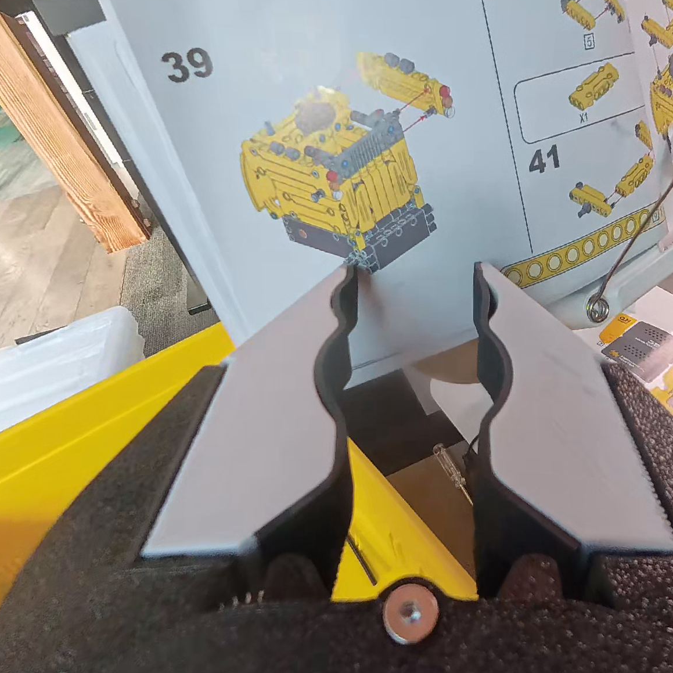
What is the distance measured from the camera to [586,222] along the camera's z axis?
154mm

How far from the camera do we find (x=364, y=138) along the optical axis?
0.465 ft

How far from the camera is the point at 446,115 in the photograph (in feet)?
0.465

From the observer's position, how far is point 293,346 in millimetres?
102

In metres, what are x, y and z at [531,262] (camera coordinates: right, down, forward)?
(0.070, -0.027, 0.155)

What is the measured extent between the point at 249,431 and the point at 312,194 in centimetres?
8.5

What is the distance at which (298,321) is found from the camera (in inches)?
4.34

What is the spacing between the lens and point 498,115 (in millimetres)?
143

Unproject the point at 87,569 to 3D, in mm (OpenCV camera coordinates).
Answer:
(-30, 29, 68)

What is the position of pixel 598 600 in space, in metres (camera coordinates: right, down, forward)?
(0.036, 0.035, 0.059)

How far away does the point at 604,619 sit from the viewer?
48mm

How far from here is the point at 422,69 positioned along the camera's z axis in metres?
0.138

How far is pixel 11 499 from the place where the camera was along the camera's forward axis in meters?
0.322
